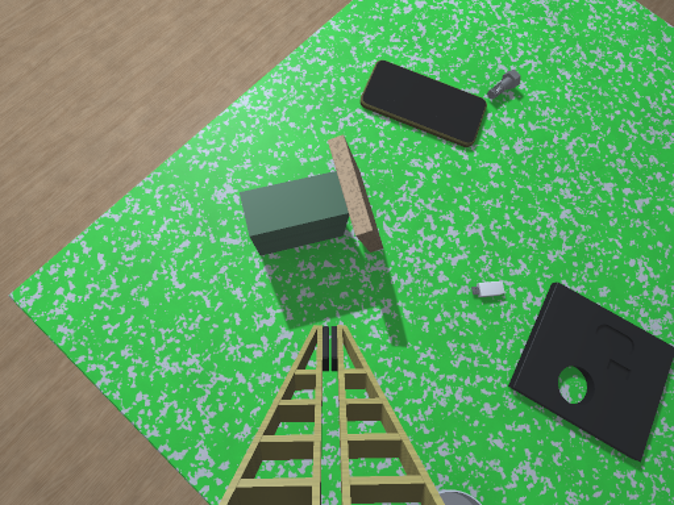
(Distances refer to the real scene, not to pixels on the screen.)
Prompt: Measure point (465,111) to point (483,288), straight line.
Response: 21.0 centimetres

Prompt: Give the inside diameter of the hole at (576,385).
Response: 3.7 centimetres

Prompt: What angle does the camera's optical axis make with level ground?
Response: 75 degrees

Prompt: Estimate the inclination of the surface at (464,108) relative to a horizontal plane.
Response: 0 degrees

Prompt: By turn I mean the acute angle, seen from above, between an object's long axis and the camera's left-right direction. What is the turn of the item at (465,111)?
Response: 22 degrees

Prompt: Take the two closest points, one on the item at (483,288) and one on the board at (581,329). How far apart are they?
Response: 4.3 centimetres

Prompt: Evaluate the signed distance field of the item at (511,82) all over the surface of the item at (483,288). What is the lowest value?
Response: 22.1 centimetres

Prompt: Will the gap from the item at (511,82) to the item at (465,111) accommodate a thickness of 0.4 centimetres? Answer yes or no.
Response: Yes

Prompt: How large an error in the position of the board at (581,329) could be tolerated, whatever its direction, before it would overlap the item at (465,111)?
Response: 17.7 centimetres

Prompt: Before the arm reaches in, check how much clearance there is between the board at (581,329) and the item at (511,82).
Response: 22.5 centimetres

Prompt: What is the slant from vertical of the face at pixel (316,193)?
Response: 90 degrees

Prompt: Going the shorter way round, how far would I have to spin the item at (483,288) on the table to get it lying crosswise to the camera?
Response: 6 degrees

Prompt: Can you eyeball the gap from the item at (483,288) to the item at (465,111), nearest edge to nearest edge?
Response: 15.9 centimetres

